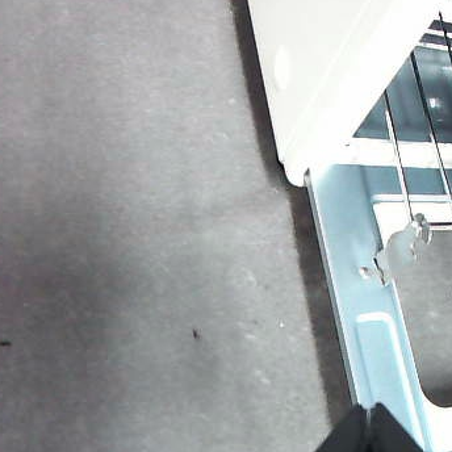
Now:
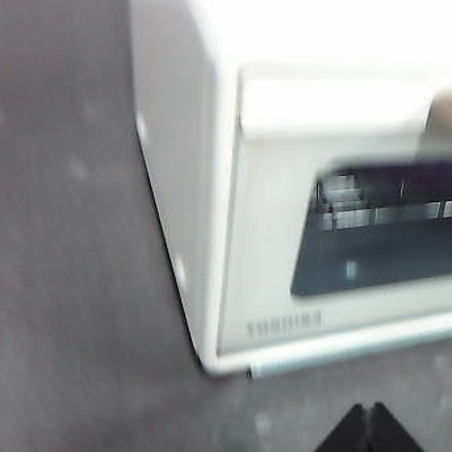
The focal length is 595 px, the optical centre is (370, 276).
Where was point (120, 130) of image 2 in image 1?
out of view
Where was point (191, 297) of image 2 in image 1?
[293, 93]
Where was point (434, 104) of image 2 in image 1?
out of view
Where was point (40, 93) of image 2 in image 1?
out of view
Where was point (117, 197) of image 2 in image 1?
out of view
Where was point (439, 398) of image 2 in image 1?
out of view
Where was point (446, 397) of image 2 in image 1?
out of view
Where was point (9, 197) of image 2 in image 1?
out of view
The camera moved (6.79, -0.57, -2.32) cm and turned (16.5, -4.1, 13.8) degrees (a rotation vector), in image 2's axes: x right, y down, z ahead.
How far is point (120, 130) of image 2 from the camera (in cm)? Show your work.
Match in image 1: out of view, so can't triangulate
Estimated depth ≈ 47.8 cm
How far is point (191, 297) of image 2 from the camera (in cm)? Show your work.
Match in image 1: (293, 93)
Lens distortion: small
Corrected for the turn = (293, 93) rotated by (-16.5, 4.1, -13.8) degrees = (319, 286)
Parallax in x = 319 - 191 = 128 px
Pixels from centre = 319 - 370 = -51 px
Depth = (focal length * move right - pixels from centre * move ahead) / parallax = (595 * 6.79 - (-51) * (-2.32)) / 128 = (4040.05 - 118.32) / 128 = 3921.73 / 128 = 30.6 cm
